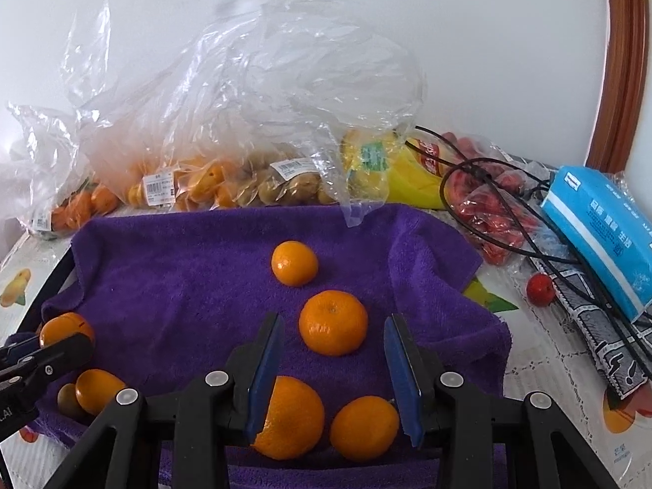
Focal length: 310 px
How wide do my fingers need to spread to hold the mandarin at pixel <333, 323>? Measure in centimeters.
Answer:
about 4 cm
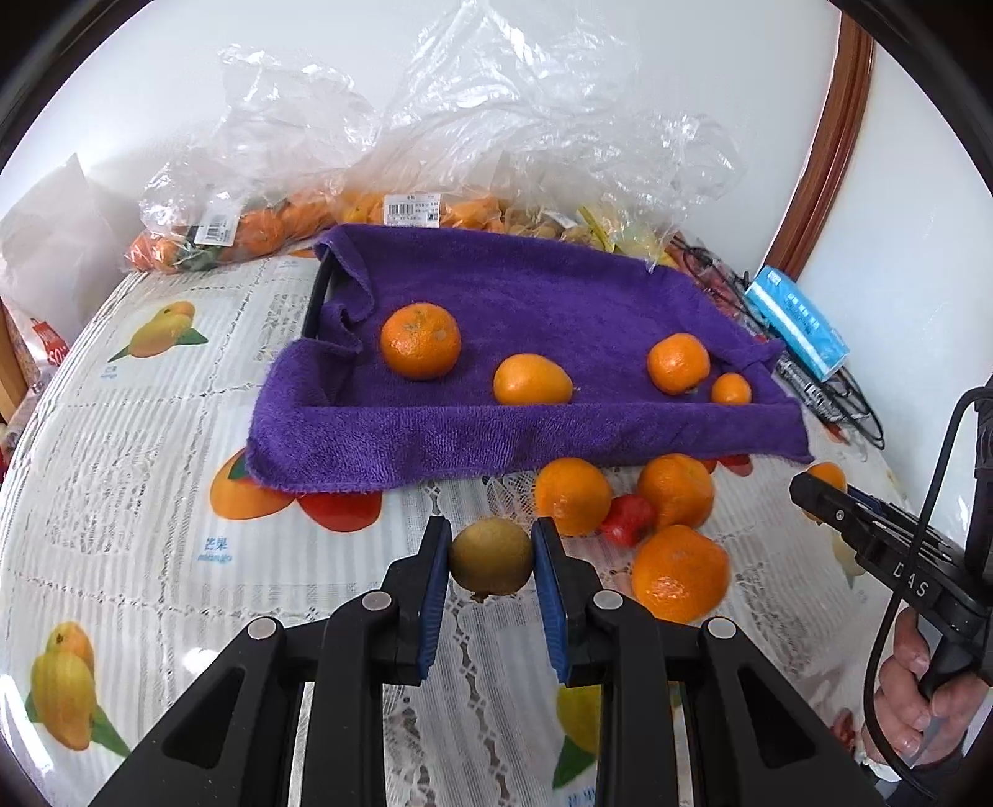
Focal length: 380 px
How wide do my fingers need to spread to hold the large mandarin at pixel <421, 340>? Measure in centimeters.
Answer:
about 4 cm
